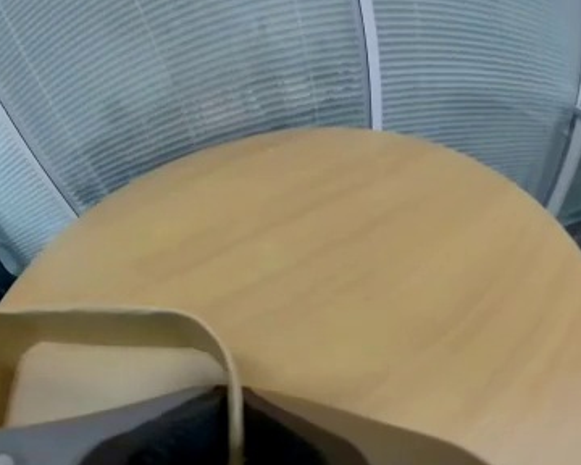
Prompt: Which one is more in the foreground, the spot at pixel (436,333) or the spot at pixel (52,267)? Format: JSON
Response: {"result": "spot at pixel (436,333)"}

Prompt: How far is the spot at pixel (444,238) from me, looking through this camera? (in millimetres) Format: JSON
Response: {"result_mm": 269}

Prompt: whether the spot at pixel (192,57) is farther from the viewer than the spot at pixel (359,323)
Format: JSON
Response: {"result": true}

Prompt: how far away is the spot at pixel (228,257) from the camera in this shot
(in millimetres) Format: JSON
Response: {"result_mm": 290}

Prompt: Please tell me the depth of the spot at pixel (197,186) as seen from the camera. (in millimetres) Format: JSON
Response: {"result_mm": 466}

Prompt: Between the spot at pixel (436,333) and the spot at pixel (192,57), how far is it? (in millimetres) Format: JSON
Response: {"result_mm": 743}

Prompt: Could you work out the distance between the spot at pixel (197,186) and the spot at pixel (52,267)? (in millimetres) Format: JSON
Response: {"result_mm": 356}

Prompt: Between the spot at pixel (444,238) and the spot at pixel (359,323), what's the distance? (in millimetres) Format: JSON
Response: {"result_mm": 151}

